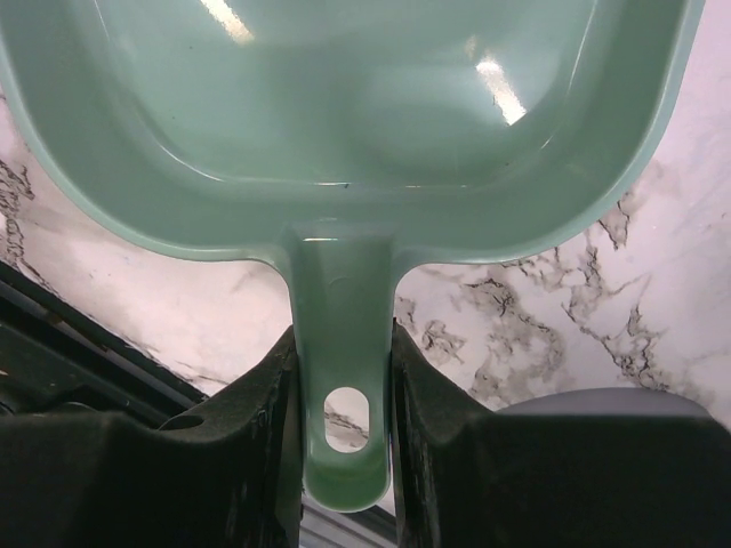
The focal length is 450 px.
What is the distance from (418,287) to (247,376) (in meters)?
0.099

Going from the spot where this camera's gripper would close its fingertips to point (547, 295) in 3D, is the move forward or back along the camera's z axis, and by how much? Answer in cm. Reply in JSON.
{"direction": "forward", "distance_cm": 4.2}

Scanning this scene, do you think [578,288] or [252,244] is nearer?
[252,244]

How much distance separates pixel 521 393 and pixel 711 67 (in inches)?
6.68

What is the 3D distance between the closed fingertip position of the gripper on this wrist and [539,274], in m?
0.086

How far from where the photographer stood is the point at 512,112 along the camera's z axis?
123 millimetres

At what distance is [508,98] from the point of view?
0.401 ft

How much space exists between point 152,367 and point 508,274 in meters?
0.173

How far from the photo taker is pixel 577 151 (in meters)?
0.114

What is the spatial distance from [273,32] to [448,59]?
0.151 feet

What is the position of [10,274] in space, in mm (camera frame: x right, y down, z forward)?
(-144, -1, 178)

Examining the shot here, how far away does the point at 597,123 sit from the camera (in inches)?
4.32

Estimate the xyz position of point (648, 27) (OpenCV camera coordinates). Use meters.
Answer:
(0.061, -0.054, 0.096)

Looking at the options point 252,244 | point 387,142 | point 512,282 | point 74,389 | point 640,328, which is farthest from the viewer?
point 74,389

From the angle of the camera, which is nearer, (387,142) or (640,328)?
(387,142)

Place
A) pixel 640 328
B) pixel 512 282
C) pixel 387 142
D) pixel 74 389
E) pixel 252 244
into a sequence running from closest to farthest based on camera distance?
pixel 252 244, pixel 387 142, pixel 512 282, pixel 640 328, pixel 74 389

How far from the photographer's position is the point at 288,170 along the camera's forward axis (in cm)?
12.9

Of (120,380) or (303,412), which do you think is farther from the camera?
(120,380)

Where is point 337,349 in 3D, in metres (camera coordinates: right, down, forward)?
(-0.008, 0.019, 0.116)

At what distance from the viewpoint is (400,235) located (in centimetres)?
11.1

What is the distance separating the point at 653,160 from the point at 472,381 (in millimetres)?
134

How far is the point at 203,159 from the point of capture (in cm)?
12.6

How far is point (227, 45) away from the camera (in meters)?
0.116

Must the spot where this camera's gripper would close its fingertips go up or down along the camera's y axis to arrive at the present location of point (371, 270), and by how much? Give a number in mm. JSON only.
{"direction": "up", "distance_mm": 21}

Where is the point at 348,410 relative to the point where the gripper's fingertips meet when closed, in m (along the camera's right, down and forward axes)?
(-0.005, 0.055, 0.101)

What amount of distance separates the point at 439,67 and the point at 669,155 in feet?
0.287

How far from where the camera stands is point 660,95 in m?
0.091
